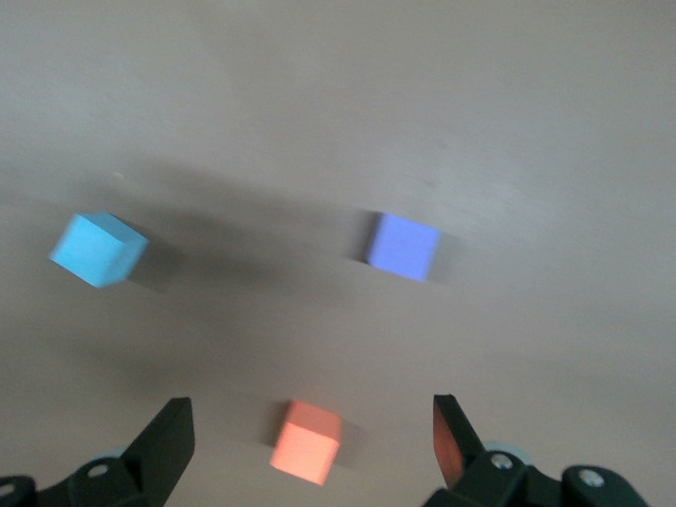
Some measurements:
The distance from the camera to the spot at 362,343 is 51.8 centimeters.
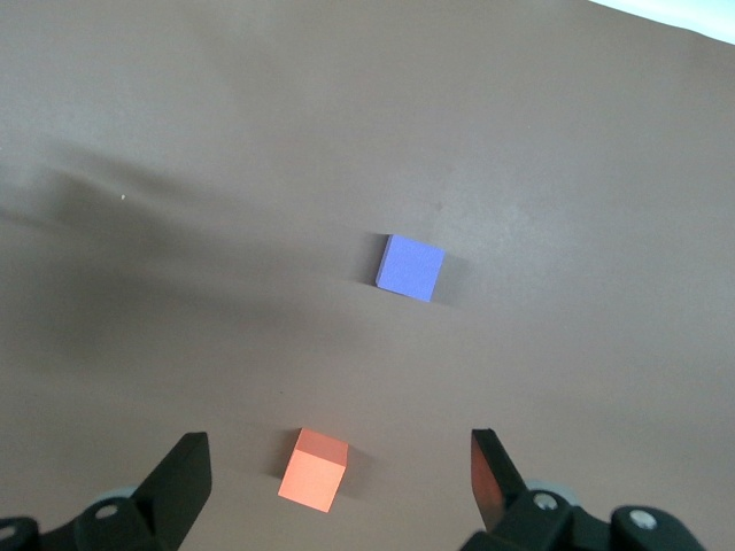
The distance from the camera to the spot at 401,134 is 52.7 centimeters.
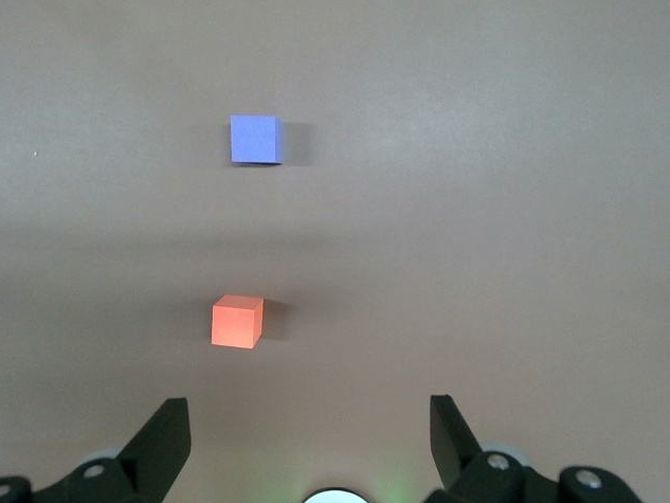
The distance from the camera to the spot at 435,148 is 59.4 centimeters.
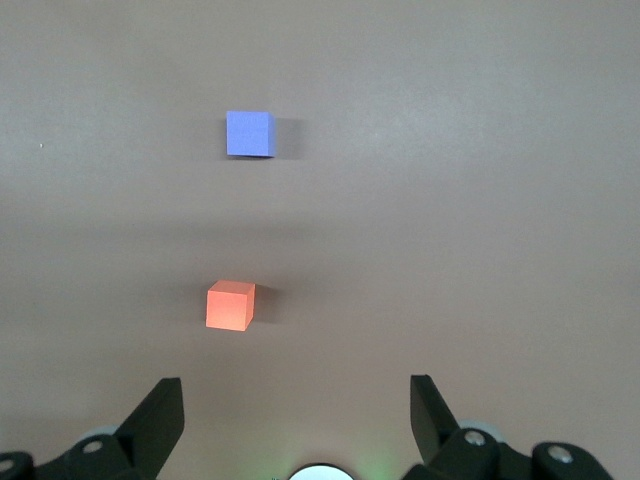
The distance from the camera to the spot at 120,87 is 59.6 centimeters.
